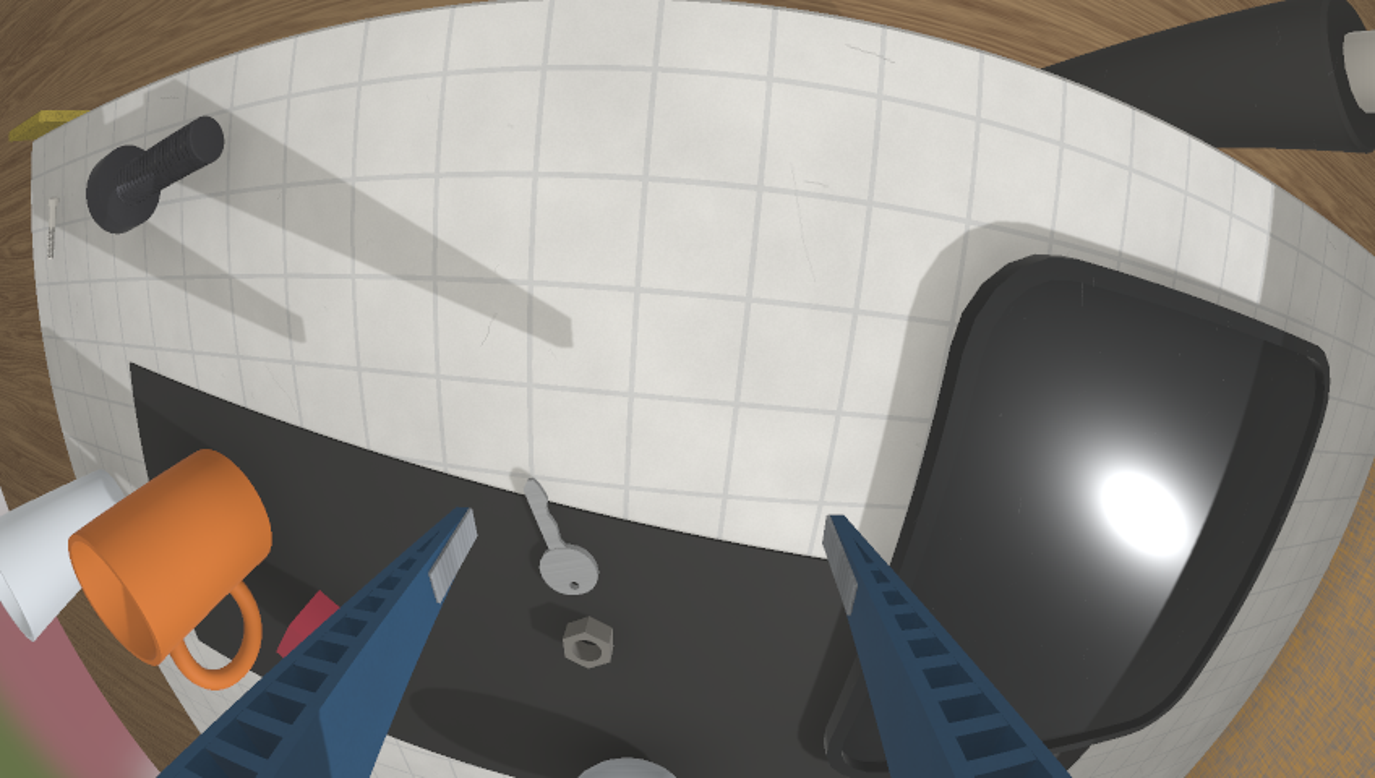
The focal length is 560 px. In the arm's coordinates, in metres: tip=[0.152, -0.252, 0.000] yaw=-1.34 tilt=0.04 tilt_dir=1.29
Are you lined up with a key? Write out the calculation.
Key: at (560, 555)
Where the gripper would land: (661, 445)
Offset right in the picture ~ -0.039 m
Offset up in the picture ~ -0.045 m
Picture right, in the arm's axes = (cos(yaw), sin(yaw)) = (cos(-1.34), sin(-1.34)) = (0.229, -0.973)
Picture up, in the arm's axes = (-sin(yaw), cos(yaw)) = (0.973, 0.229)
Move = offset right * picture right + offset up * picture up = -0.039 * (0.229, -0.973) + (-0.045) * (0.973, 0.229) = (-0.053, 0.028) m
New position = tip + move = (0.152, -0.252) + (-0.053, 0.028) = (0.099, -0.224) m
Distance to move = sqrt((-0.053)**2 + 0.028**2) = 0.060 m
Lined up (within 0.02 m)? 0.060 >= 0.02, so no
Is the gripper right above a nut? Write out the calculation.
Nut: at (587, 650)
Where the gripper would land: (661, 445)
Offset right in the picture ~ -0.033 m
Offset up in the picture ~ -0.096 m
Picture right, in the arm's axes = (cos(yaw), sin(yaw)) = (cos(-1.34), sin(-1.34)) = (0.229, -0.973)
Picture up, in the arm's axes = (-sin(yaw), cos(yaw)) = (0.973, 0.229)
Move = offset right * picture right + offset up * picture up = -0.033 * (0.229, -0.973) + (-0.096) * (0.973, 0.229) = (-0.101, 0.010) m
New position = tip + move = (0.152, -0.252) + (-0.101, 0.010) = (0.051, -0.242) m
Distance to move = sqrt((-0.101)**2 + 0.010**2) = 0.101 m
Lined up (within 0.02 m)? 0.101 >= 0.02, so no
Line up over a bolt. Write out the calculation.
Bolt: at (148, 174)
Where the gripper would land: (661, 445)
Offset right in the picture ~ -0.206 m
Offset up in the picture ~ 0.116 m
Picture right, in the arm's axes = (cos(yaw), sin(yaw)) = (cos(-1.34), sin(-1.34)) = (0.229, -0.973)
Picture up, in the arm's axes = (-sin(yaw), cos(yaw)) = (0.973, 0.229)
Move = offset right * picture right + offset up * picture up = -0.206 * (0.229, -0.973) + 0.116 * (0.973, 0.229) = (0.066, 0.227) m
New position = tip + move = (0.152, -0.252) + (0.066, 0.227) = (0.218, -0.025) m
Distance to move = sqrt(0.066**2 + 0.227**2) = 0.236 m
Lined up before the move (within 0.02 m)? 0.236 >= 0.02, so no
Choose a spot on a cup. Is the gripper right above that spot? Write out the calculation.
Cup: at (80, 509)
Where the gripper would land: (661, 445)
Offset right in the picture ~ -0.351 m
Offset up in the picture ~ -0.049 m
Picture right, in the arm's axes = (cos(yaw), sin(yaw)) = (cos(-1.34), sin(-1.34)) = (0.229, -0.973)
Picture up, in the arm's axes = (-sin(yaw), cos(yaw)) = (0.973, 0.229)
Move = offset right * picture right + offset up * picture up = -0.351 * (0.229, -0.973) + (-0.049) * (0.973, 0.229) = (-0.128, 0.330) m
New position = tip + move = (0.152, -0.252) + (-0.128, 0.330) = (0.024, 0.078) m
Distance to move = sqrt((-0.128)**2 + 0.330**2) = 0.354 m
Lined up (within 0.02 m)? 0.354 >= 0.02, so no
